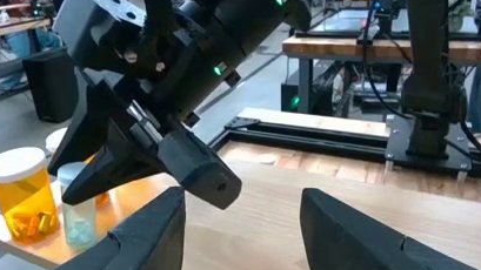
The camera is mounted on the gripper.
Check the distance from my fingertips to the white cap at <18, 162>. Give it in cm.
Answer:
23.5 centimeters
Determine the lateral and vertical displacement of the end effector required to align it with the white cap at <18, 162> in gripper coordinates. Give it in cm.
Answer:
15.8 centimeters left and 5.7 centimeters down
